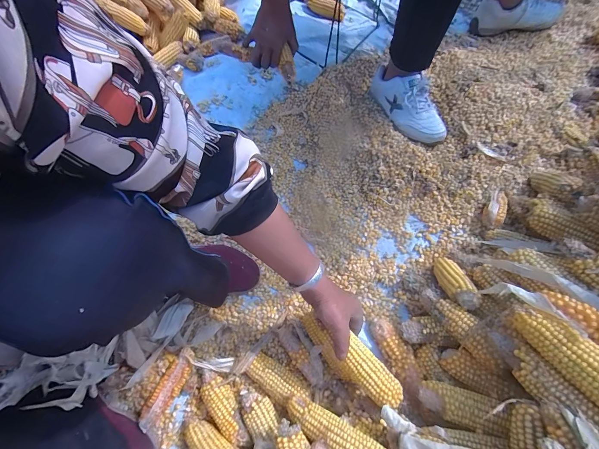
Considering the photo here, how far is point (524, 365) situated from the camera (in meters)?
0.352

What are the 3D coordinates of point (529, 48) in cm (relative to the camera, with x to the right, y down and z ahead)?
(71.0, -54.2, 89.3)

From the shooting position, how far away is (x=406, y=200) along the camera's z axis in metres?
0.657

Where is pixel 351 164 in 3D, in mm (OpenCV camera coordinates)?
(121, -140, 675)

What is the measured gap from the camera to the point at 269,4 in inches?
23.49

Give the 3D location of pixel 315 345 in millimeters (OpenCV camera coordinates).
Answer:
(29, 217, 518)

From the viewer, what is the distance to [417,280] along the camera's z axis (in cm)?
56.5

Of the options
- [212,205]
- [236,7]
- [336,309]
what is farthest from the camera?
[236,7]

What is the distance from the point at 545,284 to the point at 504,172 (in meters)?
0.350

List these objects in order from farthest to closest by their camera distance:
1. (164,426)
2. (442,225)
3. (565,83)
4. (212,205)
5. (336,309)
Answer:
(565,83)
(442,225)
(164,426)
(336,309)
(212,205)

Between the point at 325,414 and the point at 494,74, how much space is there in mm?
900

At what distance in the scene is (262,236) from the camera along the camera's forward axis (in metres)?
0.346

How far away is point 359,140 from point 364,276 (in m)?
0.325

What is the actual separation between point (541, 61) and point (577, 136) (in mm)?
311

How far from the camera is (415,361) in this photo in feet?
1.653

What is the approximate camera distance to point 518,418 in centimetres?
33.7

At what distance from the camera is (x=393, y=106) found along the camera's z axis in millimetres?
719

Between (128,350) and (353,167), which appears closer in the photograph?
(128,350)

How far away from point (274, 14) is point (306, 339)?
2.184 ft

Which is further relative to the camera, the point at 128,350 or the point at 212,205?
the point at 128,350

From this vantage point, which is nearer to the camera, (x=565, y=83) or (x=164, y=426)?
(x=164, y=426)

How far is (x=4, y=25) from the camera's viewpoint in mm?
118

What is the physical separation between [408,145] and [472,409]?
0.505 m
